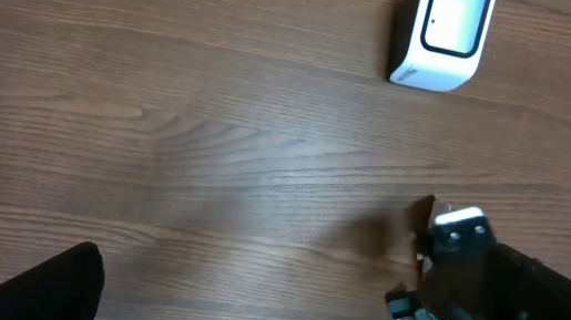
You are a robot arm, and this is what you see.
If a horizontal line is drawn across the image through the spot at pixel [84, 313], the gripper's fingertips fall above it.
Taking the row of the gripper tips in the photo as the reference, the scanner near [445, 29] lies above it.
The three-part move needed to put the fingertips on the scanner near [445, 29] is 18 cm to the right, 0 cm up and 34 cm forward.
